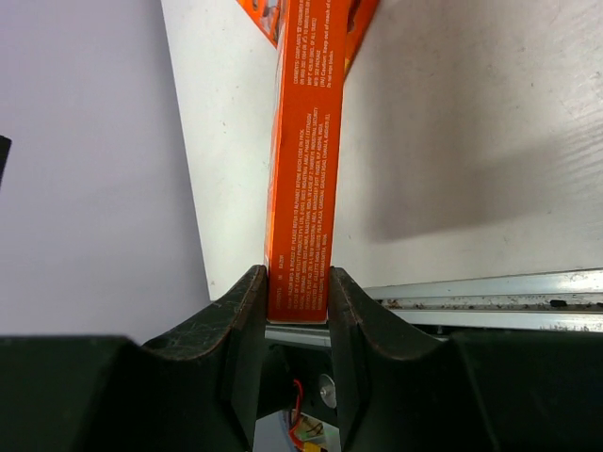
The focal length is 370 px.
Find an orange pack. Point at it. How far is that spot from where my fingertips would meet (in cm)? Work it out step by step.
Where the fingertips would meet: pixel (292, 271), depth ≈ 14.9 cm
Orange pack: pixel (311, 77), depth ≈ 14.4 cm
Ahead = object depth − fingertip depth = 14.4 − 14.9 = -0.5 cm
Right of the fingertips ≈ 0.8 cm
Down from the fingertips ≈ -7.6 cm
Total distance = √(ahead² + right² + down²) = √((-0.5)² + 0.8² + (-7.6)²) = 7.7 cm
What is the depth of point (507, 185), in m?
0.187
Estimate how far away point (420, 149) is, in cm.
23.0
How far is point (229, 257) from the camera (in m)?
0.528
